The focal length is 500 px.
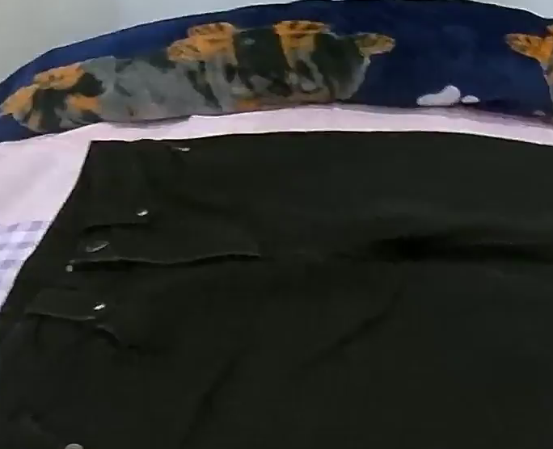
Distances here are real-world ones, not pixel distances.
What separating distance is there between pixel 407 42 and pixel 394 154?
15.5 cm

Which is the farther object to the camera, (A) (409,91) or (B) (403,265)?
(A) (409,91)

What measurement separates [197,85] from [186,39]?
0.056 metres

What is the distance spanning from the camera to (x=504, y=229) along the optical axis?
34.1 cm

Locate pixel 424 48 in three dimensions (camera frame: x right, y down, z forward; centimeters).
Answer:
(15.7, -20.0, 50.8)

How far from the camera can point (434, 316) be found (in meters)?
0.286

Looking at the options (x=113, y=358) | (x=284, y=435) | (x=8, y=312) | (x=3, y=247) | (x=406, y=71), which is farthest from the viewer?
(x=406, y=71)

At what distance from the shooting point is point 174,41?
20.72 inches

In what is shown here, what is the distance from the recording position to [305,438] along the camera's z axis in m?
0.223

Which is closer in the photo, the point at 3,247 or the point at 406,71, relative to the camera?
the point at 3,247

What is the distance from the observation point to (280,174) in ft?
1.357

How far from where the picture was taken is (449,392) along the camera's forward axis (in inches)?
9.53

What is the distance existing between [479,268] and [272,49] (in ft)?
1.065

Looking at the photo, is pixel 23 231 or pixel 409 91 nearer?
pixel 23 231

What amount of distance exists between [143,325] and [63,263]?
102 millimetres

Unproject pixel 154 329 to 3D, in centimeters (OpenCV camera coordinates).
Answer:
(-7.1, 5.9, 27.6)

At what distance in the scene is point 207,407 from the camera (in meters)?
0.238

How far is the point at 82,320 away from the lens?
27.3 centimetres

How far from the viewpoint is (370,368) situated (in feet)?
0.843

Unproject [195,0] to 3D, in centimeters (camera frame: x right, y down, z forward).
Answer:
(-10.6, -31.2, 62.8)

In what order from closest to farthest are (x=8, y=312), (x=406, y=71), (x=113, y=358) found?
(x=113, y=358) < (x=8, y=312) < (x=406, y=71)

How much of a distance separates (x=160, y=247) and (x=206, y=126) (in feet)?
0.732

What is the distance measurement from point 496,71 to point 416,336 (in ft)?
1.231
